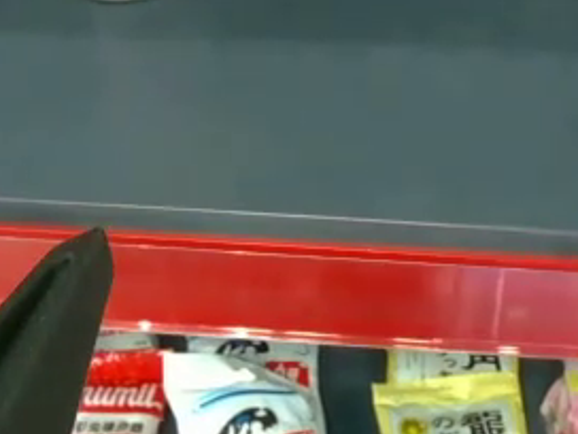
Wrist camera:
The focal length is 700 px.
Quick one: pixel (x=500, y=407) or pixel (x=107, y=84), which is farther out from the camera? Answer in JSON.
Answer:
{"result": "pixel (x=500, y=407)"}
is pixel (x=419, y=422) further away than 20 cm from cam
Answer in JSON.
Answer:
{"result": true}
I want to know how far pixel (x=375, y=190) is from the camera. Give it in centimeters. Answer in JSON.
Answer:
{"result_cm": 23.0}
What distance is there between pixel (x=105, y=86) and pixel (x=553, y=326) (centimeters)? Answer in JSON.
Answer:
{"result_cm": 18.9}
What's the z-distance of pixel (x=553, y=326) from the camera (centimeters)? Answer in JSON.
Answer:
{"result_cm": 20.9}
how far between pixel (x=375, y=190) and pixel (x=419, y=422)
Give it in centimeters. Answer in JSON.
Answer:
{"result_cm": 35.5}
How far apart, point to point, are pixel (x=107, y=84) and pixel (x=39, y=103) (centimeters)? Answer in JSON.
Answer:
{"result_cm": 2.6}
